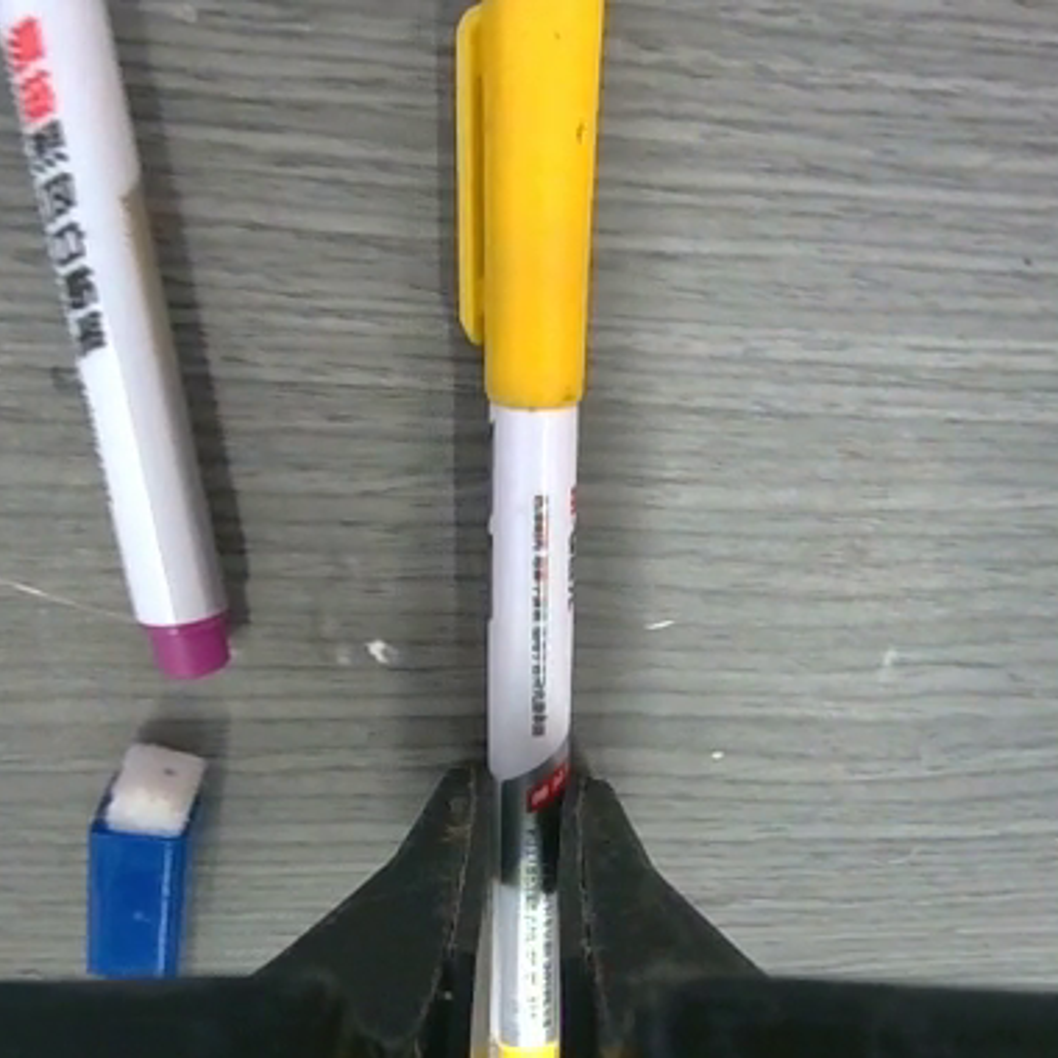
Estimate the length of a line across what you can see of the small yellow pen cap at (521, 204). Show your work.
True span ≈ 1.4 cm
Edge pixels: (458, 204), (591, 204)
Span in pixels = 591 - 458 = 133 px
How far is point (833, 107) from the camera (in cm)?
11.8
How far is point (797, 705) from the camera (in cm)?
15.0
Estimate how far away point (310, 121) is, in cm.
11.4
